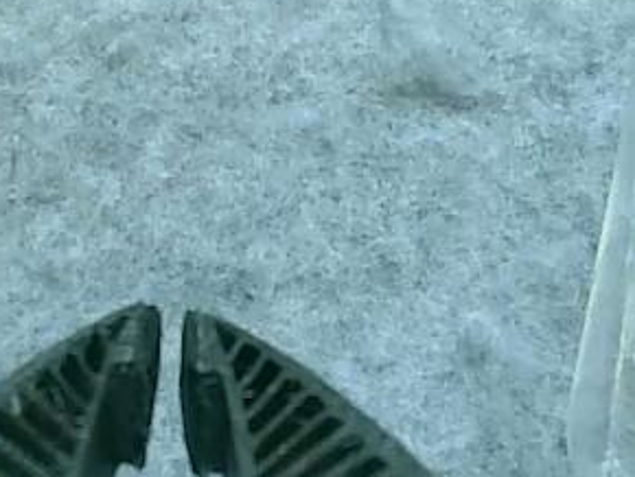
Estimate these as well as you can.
* **more remote of point (112, 419) and point (136, 36):** point (136, 36)
* **point (471, 429) z distance from camera (centimetres):** 18.3
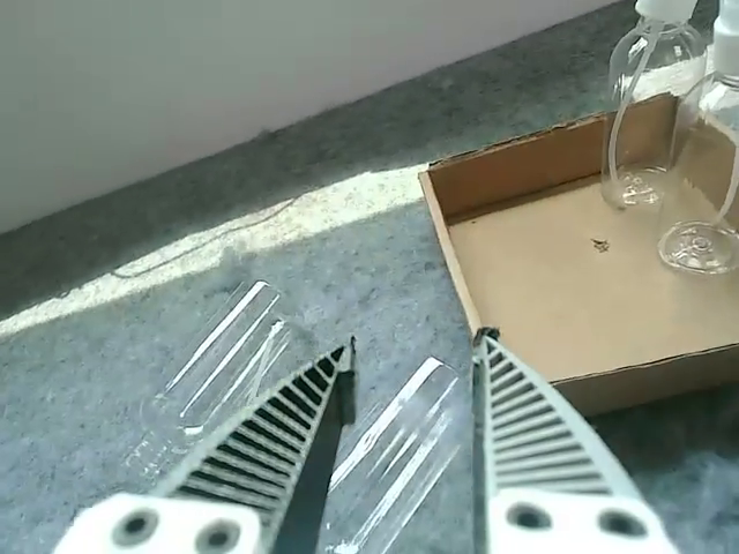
* **more remote of point (733, 154) and point (236, 43):** point (236, 43)
* **point (426, 281) z distance from camera (centimetres):** 30.2
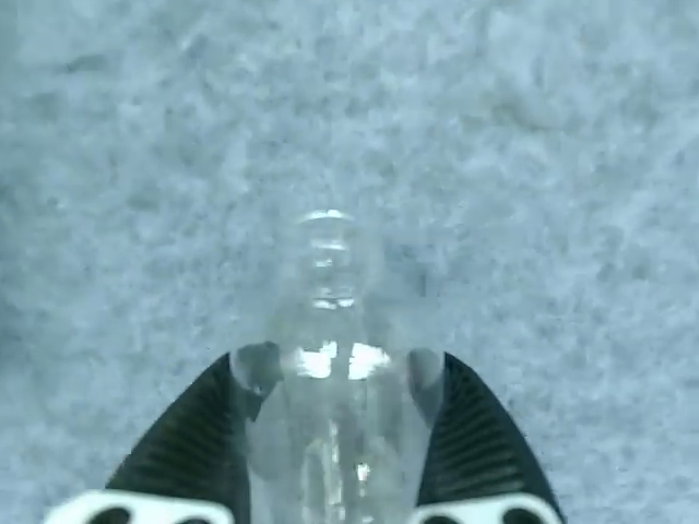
* **more remote of point (73, 90) and point (660, 397):** point (660, 397)
* **point (462, 282) z distance from camera (centimetres):** 11.9
